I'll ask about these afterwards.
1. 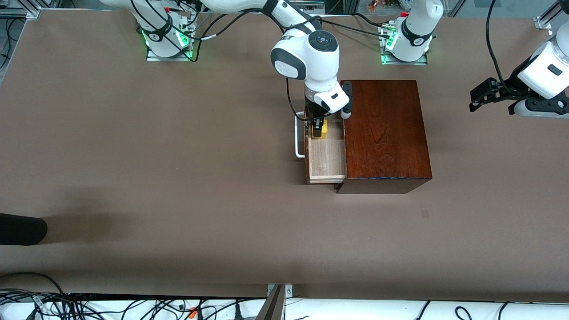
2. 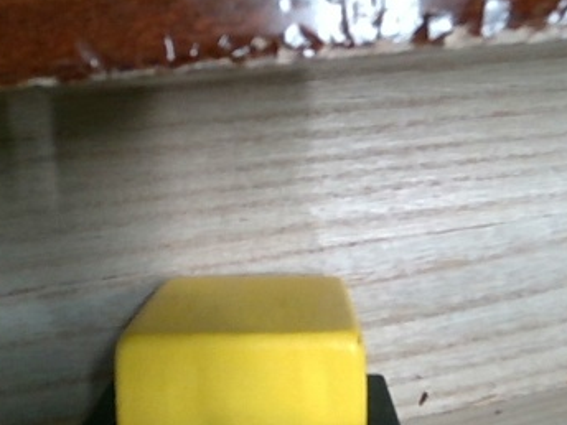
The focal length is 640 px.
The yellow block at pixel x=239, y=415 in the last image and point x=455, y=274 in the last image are eight centimetres apart.
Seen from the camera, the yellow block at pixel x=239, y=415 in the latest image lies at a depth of thirteen centimetres.
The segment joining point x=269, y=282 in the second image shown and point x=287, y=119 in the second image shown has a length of four centimetres.
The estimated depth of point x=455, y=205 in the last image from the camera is eighteen centimetres.
